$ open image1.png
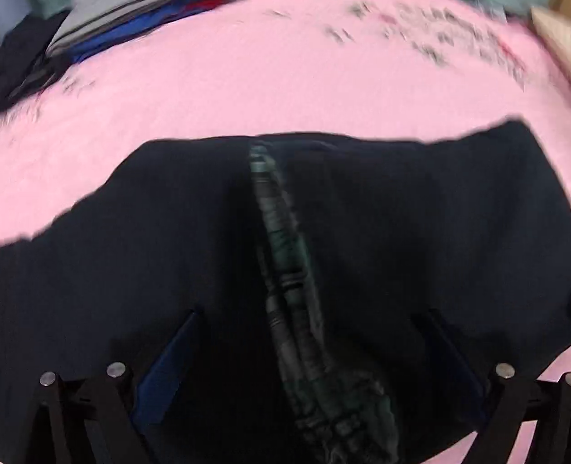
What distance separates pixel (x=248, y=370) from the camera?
9.4 cm

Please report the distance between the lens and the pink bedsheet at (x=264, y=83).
19.3 cm

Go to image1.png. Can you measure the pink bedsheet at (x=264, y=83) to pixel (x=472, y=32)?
38.6 cm

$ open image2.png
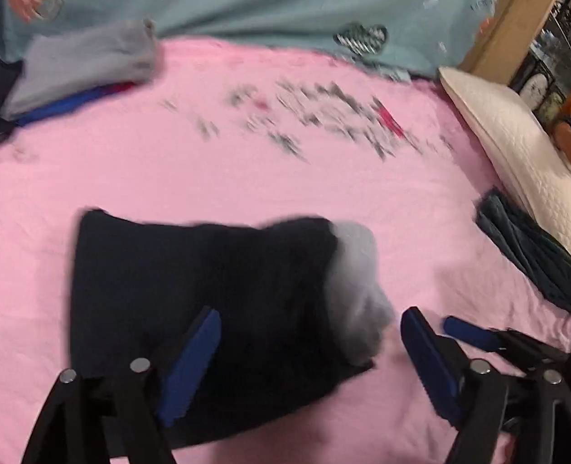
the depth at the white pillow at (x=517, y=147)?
41.8 cm

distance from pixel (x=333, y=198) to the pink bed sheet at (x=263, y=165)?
9.4 cm

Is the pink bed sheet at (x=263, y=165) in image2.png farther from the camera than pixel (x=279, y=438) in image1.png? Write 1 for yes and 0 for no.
1

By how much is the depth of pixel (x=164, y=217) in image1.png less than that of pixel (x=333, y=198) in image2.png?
21.4 cm

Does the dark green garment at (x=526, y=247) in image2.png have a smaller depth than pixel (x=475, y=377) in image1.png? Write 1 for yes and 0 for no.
0

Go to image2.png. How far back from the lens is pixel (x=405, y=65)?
59.0 cm

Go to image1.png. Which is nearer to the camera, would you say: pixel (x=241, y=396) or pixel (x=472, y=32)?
pixel (x=241, y=396)

